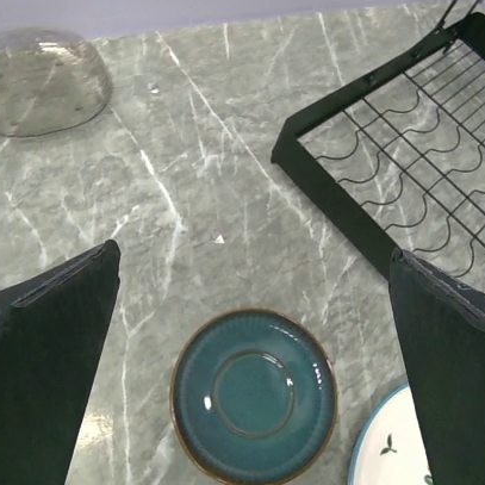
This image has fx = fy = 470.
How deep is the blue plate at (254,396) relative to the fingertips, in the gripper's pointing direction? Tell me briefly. Around 42 mm forward.
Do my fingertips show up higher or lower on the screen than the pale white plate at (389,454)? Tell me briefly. In the image, the fingertips appear higher than the pale white plate at (389,454).
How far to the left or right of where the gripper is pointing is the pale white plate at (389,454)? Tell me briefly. About 104 mm to the right, I think.
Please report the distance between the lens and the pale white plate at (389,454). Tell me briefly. Estimated at 390 mm.
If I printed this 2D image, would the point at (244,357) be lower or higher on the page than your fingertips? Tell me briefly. In the 2D image, the point at (244,357) appears lower than the fingertips.
